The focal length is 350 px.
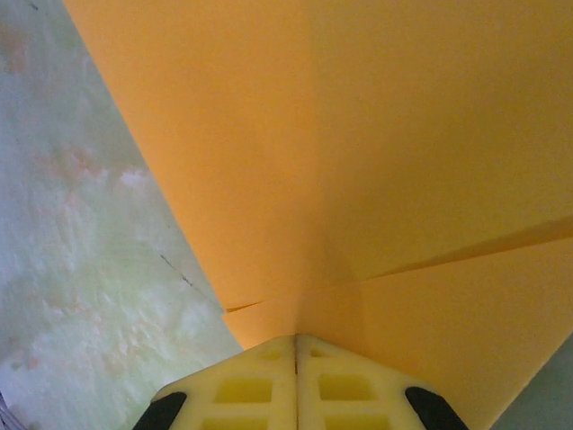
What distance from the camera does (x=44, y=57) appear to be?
142 mm

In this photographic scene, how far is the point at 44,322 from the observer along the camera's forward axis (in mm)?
252

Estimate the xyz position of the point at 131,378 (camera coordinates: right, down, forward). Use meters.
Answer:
(-0.079, 0.083, 0.177)

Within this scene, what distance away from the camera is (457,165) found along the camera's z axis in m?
0.059

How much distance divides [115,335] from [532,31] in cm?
19.5

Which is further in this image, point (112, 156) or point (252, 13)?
point (112, 156)

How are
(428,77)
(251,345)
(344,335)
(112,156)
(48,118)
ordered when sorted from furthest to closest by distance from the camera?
(48,118)
(112,156)
(251,345)
(344,335)
(428,77)

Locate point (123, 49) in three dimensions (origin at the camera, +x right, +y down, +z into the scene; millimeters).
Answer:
(-48, -48, 102)

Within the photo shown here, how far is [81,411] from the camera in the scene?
10.04 inches

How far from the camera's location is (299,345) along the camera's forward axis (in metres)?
0.083

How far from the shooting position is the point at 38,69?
0.149m

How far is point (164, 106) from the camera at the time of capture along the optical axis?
98mm

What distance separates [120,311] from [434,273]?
14.7 cm

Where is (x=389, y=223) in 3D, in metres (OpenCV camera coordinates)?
(0.020, 0.002, 0.069)

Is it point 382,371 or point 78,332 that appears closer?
point 382,371

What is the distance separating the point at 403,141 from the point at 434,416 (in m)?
0.046

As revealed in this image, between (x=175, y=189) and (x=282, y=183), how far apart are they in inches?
1.59

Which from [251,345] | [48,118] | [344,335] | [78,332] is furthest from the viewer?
[78,332]

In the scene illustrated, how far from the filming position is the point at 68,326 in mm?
218

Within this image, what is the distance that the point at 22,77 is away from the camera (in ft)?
0.529

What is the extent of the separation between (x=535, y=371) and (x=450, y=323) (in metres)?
0.015

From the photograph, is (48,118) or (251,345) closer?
(251,345)

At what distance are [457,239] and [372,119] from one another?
27 millimetres
